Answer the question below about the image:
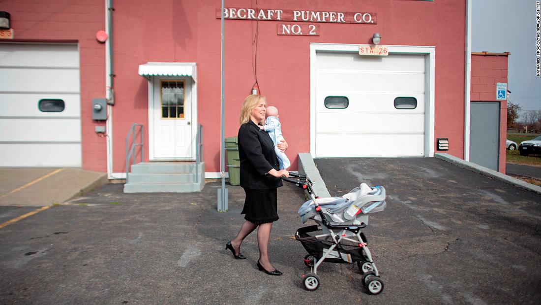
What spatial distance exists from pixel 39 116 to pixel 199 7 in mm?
4781

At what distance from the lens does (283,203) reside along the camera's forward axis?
683 cm

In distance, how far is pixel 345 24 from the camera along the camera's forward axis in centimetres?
939

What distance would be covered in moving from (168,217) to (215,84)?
4200mm

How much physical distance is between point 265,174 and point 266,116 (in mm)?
1197

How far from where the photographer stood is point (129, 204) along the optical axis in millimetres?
6668

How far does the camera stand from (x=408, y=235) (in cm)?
500

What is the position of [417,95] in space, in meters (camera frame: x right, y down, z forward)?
(3.98, -1.53, 9.83)

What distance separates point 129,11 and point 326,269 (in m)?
7.94

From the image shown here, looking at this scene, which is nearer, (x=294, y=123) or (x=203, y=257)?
(x=203, y=257)

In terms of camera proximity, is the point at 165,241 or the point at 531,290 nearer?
the point at 531,290

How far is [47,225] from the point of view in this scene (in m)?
5.38

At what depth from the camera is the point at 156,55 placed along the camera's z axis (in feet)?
29.3

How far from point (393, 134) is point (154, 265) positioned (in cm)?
759

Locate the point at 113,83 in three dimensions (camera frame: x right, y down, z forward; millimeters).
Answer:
(-3807, -1673, 8844)

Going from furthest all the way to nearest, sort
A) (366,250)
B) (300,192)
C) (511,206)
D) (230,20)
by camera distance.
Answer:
1. (230,20)
2. (300,192)
3. (511,206)
4. (366,250)

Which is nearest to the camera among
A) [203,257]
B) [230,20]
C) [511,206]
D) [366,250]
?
[366,250]

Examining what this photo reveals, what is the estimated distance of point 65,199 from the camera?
6965 millimetres

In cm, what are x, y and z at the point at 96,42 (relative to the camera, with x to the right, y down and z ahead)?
(-420, -265, 880)

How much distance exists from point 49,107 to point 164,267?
23.3 feet

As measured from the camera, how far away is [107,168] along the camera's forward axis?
29.3 ft

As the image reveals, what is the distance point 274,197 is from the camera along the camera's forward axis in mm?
3762

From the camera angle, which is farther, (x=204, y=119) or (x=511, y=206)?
(x=204, y=119)
